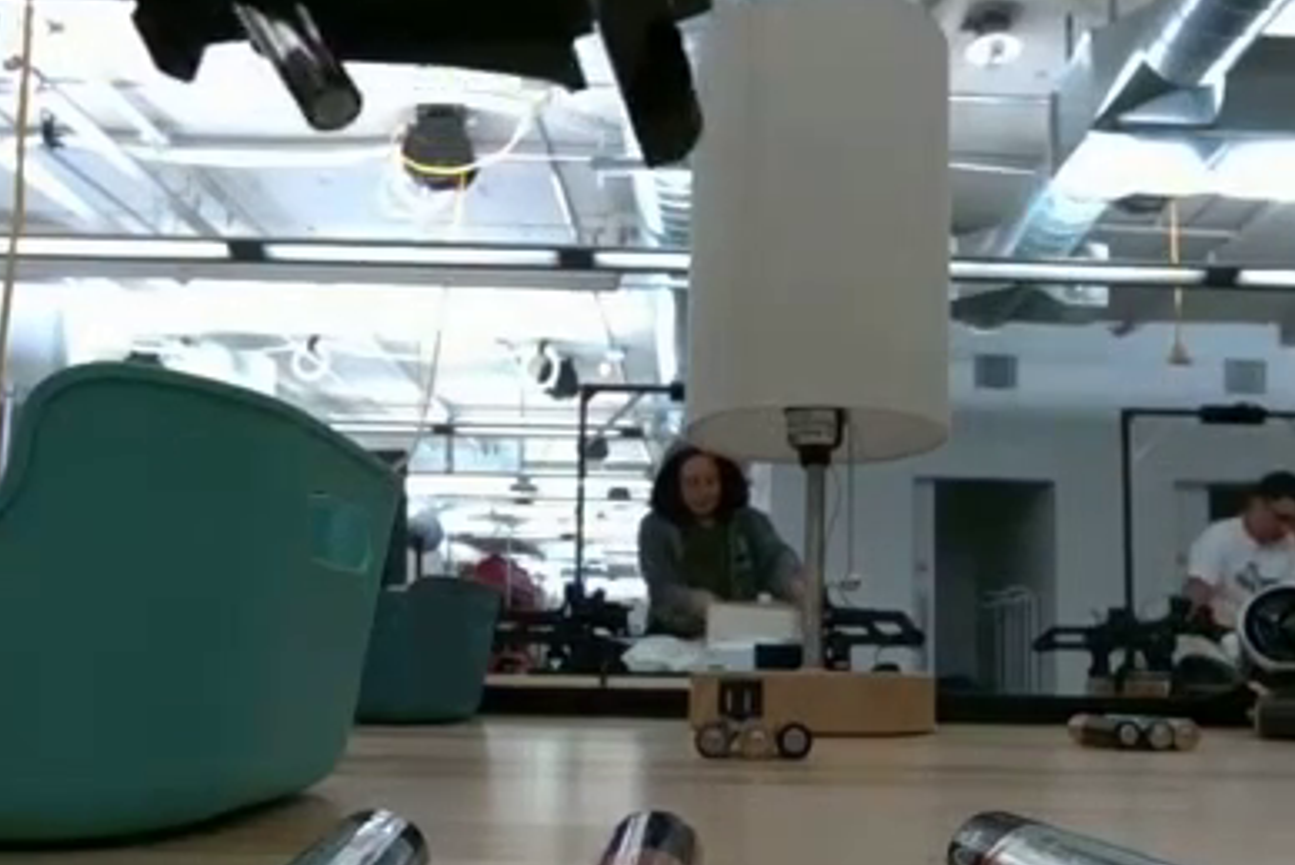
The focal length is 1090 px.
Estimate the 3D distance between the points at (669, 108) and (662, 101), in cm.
0.3
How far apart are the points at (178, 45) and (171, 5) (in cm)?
2.2
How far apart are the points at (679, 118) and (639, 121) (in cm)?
1.2
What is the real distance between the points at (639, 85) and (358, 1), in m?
0.10
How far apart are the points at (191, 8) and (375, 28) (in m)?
0.23
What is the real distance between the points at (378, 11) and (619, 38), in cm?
7.3
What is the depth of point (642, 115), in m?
0.30
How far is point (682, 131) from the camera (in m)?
0.32
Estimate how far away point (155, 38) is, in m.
0.45
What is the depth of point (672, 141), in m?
0.32
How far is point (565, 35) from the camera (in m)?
0.26
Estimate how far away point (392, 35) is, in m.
0.26
